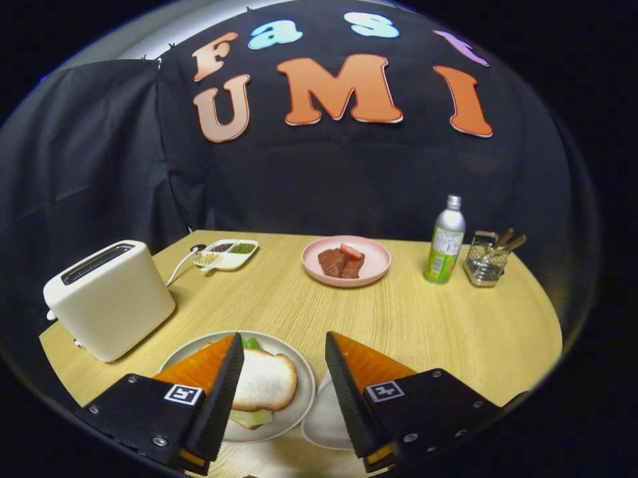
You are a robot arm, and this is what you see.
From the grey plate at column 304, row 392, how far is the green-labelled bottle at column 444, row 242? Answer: about 361 mm
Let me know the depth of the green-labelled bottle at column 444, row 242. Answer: about 366 mm
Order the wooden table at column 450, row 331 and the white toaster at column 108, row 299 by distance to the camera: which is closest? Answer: the white toaster
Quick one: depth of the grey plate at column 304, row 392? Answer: about 186 mm
